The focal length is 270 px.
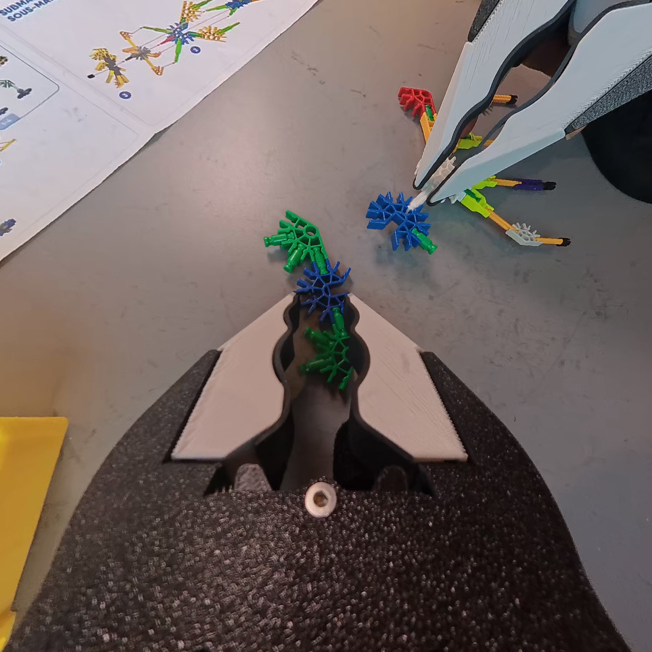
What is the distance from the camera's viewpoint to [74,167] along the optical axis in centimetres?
16.2

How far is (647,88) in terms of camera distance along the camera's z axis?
0.11 meters

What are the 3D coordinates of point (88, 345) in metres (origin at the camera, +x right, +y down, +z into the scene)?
(-0.121, 0.010, 0.139)

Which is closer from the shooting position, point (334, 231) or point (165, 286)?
point (165, 286)

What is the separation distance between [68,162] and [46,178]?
0.01m

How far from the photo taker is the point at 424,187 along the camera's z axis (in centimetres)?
17.4

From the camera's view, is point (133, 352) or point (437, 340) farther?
point (437, 340)

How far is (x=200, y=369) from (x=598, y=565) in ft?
0.72

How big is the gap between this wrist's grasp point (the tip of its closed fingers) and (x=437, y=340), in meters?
0.07

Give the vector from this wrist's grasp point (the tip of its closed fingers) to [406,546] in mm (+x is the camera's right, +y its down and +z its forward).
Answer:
(13, 51, -107)

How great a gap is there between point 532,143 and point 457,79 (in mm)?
50

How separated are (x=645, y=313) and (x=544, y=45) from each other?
0.18 m

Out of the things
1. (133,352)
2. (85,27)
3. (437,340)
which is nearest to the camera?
(133,352)

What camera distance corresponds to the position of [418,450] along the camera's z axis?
65 millimetres

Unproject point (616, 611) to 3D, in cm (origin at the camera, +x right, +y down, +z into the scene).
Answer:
(14.5, 14.3, 13.7)

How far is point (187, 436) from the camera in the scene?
68 mm

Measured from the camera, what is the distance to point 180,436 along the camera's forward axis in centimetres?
6.7

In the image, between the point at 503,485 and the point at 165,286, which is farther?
the point at 165,286

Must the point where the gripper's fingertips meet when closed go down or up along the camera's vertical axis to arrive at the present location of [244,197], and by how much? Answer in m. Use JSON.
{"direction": "up", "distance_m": 0.066}

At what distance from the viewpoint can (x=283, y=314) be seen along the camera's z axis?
0.12 meters

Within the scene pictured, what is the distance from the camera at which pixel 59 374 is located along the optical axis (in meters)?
0.13

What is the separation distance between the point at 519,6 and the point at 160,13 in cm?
23.6

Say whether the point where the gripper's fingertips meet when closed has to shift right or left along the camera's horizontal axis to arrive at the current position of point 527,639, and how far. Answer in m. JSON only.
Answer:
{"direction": "right", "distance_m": 0.028}

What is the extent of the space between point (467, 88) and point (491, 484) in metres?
0.18

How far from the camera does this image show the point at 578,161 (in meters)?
0.21

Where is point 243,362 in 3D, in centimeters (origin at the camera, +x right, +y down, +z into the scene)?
(-2.7, 1.2, 9.0)

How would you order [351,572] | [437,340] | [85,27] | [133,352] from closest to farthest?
[351,572] → [133,352] → [437,340] → [85,27]
